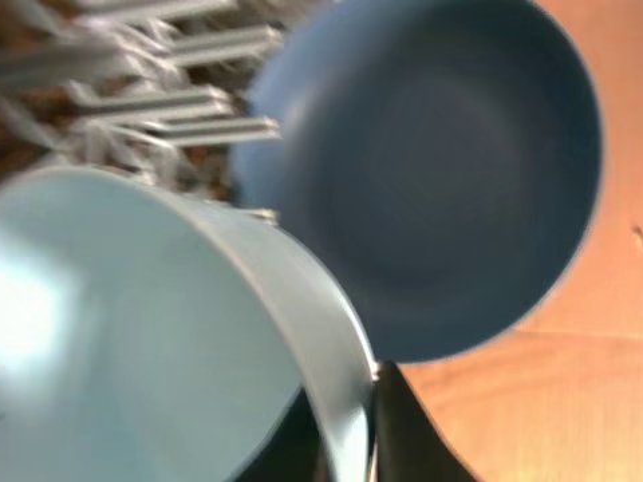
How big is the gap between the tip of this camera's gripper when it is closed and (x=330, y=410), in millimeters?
25

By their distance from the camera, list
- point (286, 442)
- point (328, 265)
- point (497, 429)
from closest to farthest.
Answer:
point (286, 442), point (328, 265), point (497, 429)

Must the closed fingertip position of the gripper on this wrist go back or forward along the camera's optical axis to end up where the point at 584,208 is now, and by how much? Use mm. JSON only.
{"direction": "forward", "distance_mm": 84}

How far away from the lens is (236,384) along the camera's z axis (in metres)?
0.12

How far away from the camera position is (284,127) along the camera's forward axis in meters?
0.27

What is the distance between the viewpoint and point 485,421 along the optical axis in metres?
0.51

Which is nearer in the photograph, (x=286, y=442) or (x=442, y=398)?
(x=286, y=442)

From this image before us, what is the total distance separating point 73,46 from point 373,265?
0.19 meters

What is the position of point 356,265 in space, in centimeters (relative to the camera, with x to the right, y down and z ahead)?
(2.3, 1.6, 27.4)

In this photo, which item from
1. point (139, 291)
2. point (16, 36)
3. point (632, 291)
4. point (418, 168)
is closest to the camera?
point (139, 291)

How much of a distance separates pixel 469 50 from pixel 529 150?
0.06m

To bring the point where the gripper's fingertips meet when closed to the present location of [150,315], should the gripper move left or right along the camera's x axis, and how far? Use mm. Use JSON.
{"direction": "left", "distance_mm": 54}

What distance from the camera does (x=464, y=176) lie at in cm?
24.3

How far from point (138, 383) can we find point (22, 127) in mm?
143

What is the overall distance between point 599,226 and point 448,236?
0.31 metres

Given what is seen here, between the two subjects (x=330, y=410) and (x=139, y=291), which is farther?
(x=139, y=291)

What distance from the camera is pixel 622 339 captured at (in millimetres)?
452

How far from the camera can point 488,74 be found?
0.734ft

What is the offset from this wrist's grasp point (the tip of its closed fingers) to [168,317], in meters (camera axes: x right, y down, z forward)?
(-0.049, -0.012, 0.032)

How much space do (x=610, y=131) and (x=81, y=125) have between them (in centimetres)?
48.9

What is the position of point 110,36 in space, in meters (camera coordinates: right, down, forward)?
(-0.114, -0.111, 0.240)

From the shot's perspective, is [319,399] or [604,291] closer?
[319,399]

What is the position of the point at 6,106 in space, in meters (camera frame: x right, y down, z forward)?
(-0.136, -0.058, 0.194)

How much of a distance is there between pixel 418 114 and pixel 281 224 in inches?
4.24

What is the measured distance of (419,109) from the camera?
25.3 cm

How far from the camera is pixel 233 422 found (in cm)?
12.0

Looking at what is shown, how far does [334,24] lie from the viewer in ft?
0.79
